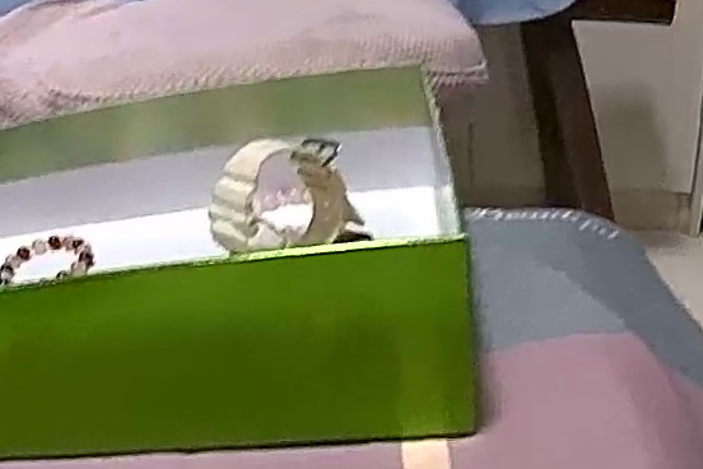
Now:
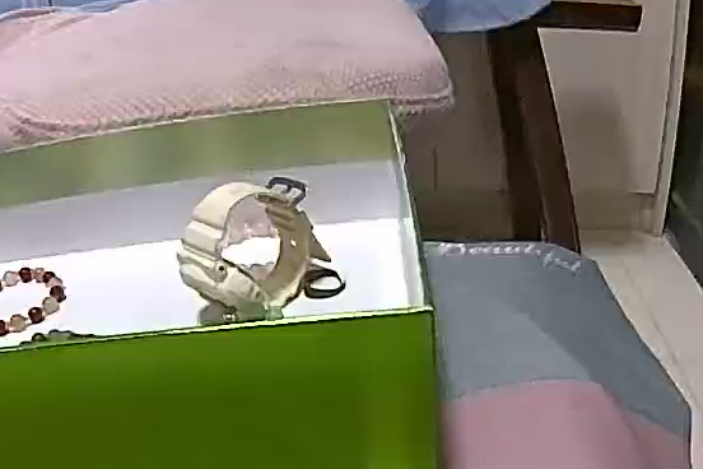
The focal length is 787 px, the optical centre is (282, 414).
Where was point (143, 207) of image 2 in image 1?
[174, 175]
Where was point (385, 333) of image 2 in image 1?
[418, 264]
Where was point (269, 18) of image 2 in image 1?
[302, 0]
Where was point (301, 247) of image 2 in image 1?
[334, 209]
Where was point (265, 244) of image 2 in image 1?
[298, 210]
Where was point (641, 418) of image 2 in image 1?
[682, 376]
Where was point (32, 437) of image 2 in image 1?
[51, 381]
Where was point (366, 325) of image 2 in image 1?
[398, 255]
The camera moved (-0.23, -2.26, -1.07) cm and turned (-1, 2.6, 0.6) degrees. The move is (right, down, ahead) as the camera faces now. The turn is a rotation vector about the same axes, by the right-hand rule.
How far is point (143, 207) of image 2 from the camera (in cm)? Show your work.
Match in image 1: (174, 175)
Lens distortion: too large to triangulate
Depth ~ 41.8 cm
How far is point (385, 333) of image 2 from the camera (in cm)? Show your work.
Match in image 1: (418, 264)
Lens distortion: small
Corrected for the turn = (418, 264) rotated by (1, -2.6, -0.6) degrees = (380, 250)
Shift in y = 250 - 333 = -83 px
Pixels from centre = 250 - 414 = -164 px
Depth = (focal length * move down - pixels from centre * move ahead) / shift = (787 * (-2.26) - (-164) * (-1.07)) / (-83) = (-1778.62 - 175.48) / (-83) = -1954.1 / (-83) = 23.5 cm
